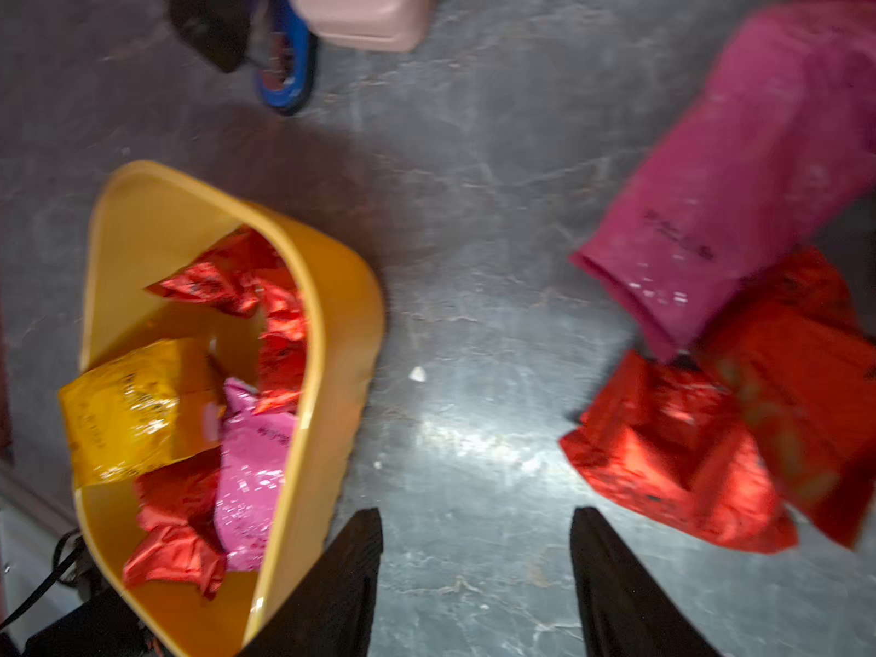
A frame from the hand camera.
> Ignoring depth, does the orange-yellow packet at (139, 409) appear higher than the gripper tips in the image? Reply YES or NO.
YES.
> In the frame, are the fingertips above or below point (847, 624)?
Above.
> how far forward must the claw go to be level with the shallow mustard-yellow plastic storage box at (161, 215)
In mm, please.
149
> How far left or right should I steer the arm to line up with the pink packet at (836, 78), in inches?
right by 4.1
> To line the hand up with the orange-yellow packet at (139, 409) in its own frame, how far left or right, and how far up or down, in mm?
left by 169, down by 31
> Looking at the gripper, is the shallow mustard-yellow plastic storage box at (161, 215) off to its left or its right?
left
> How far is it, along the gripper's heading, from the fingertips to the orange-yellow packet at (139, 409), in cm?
8.5
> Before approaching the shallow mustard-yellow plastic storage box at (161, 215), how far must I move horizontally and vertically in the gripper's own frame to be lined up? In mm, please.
left by 177, up by 47
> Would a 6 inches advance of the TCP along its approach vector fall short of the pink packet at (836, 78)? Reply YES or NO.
NO.
